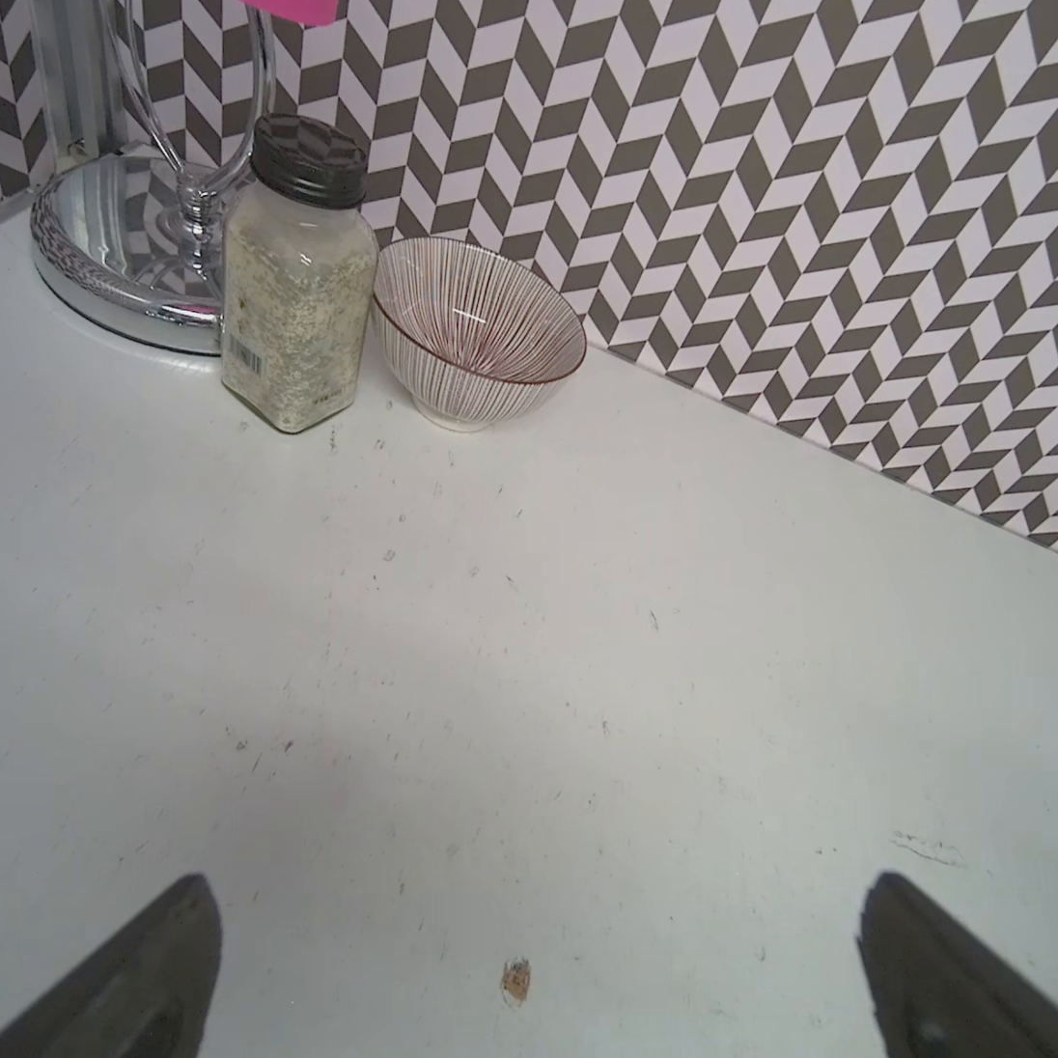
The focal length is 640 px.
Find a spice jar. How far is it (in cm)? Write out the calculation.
Pixel: (297, 236)
Edge pixels: (224, 271), (374, 275)
Span in the image = √((374 − 224)² + (275 − 271)²) = 150 px
True span ≈ 6.1 cm
Depth = focal length × true span ÷ span in the image = 640 × 6.1 ÷ 150 = 26.0 cm
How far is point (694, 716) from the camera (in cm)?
29.6
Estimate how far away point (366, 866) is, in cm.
21.0
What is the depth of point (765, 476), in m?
0.45
